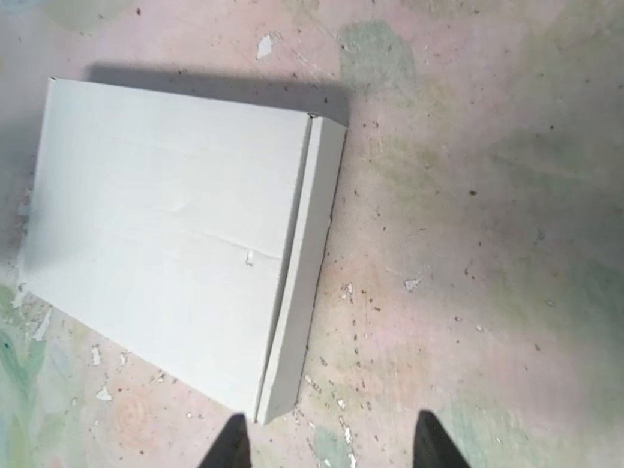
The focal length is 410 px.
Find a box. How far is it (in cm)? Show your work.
Pixel: (185, 191)
Opposite edges: (153, 364), (199, 98)
Apparent size = sqrt((199 - 153)^2 + (364 - 98)^2) = 270 px
Physical size ≈ 12.8 cm
Depth = focal length * physical size / apparent size = 410 * 12.8 / 270 = 19.4 cm
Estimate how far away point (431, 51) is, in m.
0.178
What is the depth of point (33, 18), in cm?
32.7
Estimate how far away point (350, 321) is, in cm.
19.2
